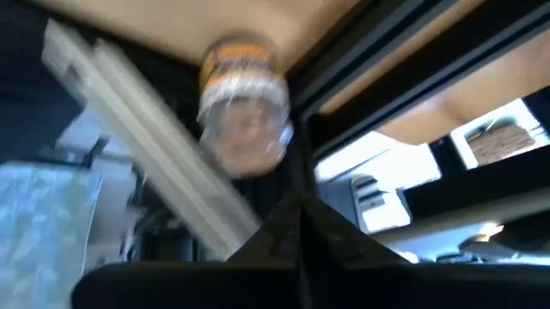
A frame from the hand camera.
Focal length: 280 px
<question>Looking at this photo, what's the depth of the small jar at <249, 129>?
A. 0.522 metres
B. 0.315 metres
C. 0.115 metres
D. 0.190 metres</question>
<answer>C</answer>
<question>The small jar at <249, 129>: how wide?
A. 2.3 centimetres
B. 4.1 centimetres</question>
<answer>B</answer>
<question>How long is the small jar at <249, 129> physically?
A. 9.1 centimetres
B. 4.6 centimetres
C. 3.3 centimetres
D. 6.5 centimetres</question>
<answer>D</answer>
